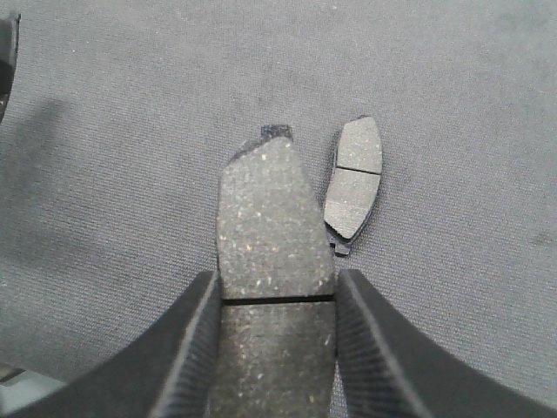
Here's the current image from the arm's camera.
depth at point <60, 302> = 11.4 inches.
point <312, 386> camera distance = 4.6 inches.
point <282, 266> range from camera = 4.9 inches.
